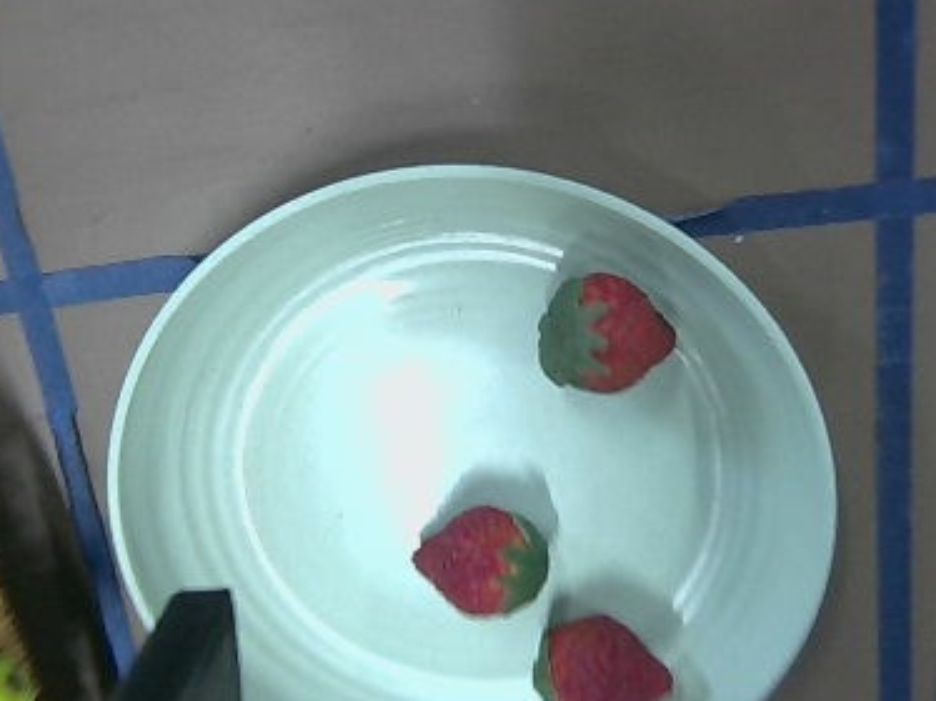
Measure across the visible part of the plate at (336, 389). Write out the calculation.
Physical size ≈ 19.3 cm
Edge pixels: (108, 491), (834, 491)
Apparent size = 834 − 108 = 726 px
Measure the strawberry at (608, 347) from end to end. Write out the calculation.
Physical size ≈ 2.9 cm
Edge pixels: (556, 295), (639, 378)
Apparent size = √((639 − 556)² + (378 − 295)²) = 117 px
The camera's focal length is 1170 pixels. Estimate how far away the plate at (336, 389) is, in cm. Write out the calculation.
Depth = focal length × physical size / apparent size = 1170 × 19.3 / 726 = 31.1 cm
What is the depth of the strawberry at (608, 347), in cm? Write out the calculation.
Depth = focal length × physical size / apparent size = 1170 × 2.9 / 117 = 29.0 cm
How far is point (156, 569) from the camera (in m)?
0.333
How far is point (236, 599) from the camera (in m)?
0.344
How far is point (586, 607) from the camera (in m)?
0.345
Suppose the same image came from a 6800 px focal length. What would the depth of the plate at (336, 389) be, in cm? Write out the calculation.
Depth = focal length × physical size / apparent size = 6800 × 19.3 / 726 = 180.8 cm
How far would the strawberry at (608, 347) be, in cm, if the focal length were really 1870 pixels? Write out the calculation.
Depth = focal length × physical size / apparent size = 1870 × 2.9 / 117 = 46.4 cm
